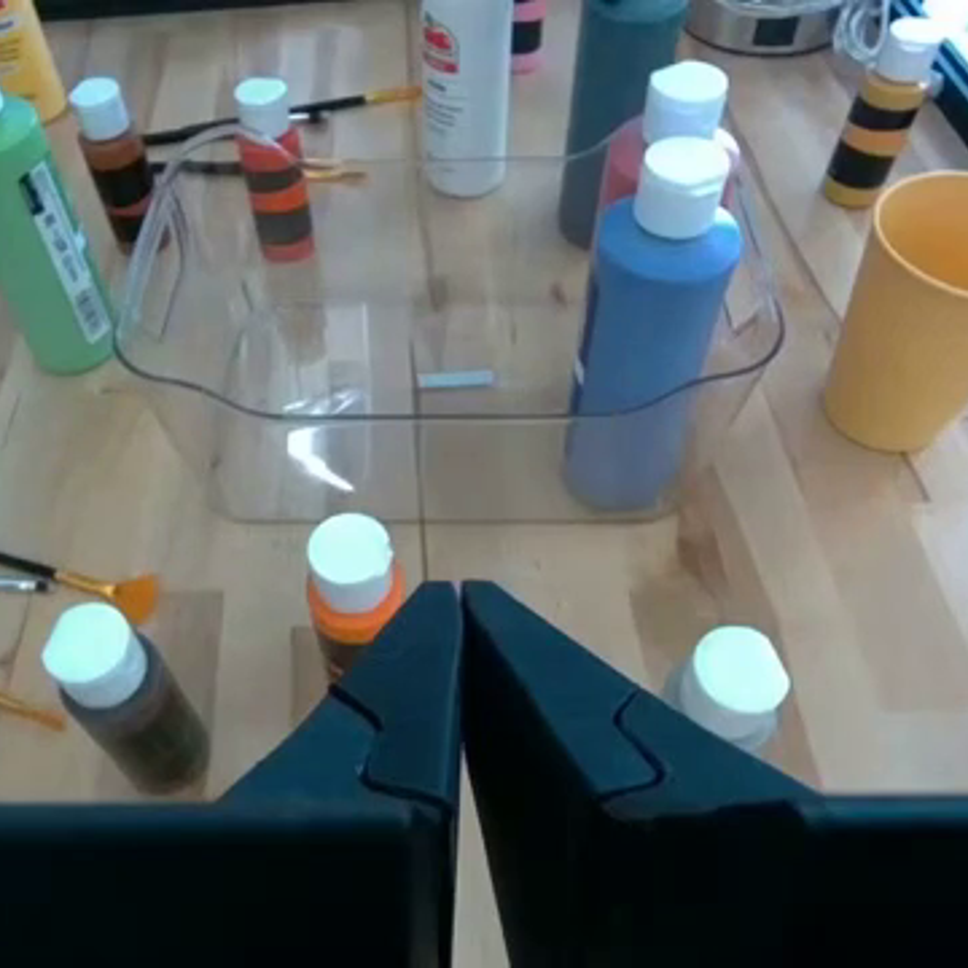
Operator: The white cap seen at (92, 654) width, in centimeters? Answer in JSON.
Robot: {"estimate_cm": 3.2}
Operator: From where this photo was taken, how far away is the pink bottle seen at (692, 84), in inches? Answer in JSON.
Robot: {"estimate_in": 12.0}
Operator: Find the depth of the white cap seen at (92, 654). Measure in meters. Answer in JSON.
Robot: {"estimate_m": 0.262}
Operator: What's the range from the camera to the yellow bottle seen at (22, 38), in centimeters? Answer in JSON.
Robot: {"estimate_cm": 58.5}
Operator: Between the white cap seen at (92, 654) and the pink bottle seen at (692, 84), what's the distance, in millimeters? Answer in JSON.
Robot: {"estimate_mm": 277}
